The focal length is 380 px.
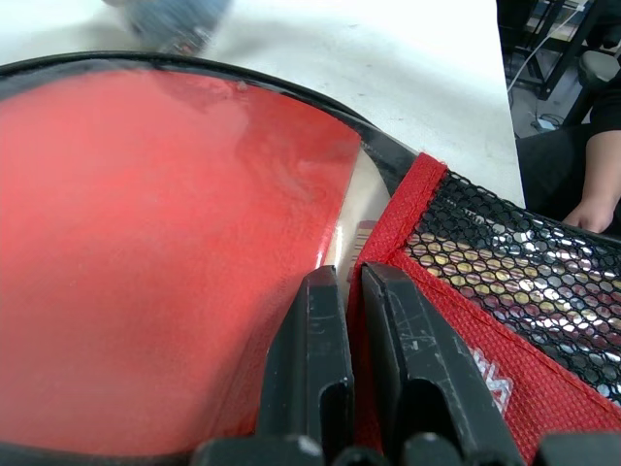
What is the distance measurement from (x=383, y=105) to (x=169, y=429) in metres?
0.206

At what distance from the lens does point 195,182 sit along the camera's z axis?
121 millimetres

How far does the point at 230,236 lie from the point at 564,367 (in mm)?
93

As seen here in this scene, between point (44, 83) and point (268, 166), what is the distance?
0.090 m

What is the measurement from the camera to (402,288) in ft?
0.270

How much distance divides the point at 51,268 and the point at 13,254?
1.2 cm

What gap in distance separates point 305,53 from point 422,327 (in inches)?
9.29

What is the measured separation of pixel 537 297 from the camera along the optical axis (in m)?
0.107

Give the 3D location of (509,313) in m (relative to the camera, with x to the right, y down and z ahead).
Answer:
(0.053, 0.021, 0.102)

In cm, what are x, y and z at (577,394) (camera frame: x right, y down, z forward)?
(6.3, 3.8, 8.9)

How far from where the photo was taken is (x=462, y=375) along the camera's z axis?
0.062 metres

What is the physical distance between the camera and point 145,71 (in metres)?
0.155

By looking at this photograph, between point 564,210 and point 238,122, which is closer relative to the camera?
point 238,122

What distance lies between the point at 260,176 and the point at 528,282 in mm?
88

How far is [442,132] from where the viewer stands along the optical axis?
0.221 m

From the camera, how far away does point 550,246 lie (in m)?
0.116

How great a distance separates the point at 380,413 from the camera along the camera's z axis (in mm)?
73

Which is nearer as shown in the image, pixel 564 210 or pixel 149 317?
pixel 149 317

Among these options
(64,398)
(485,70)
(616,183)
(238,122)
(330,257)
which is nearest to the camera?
(64,398)

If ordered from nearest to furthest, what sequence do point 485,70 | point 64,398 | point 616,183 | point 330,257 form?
point 64,398 < point 330,257 < point 485,70 < point 616,183

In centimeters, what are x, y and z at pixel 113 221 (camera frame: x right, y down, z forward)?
(-5.6, -0.4, 10.7)

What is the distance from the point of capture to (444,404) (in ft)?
0.189

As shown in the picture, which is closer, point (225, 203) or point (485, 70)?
point (225, 203)
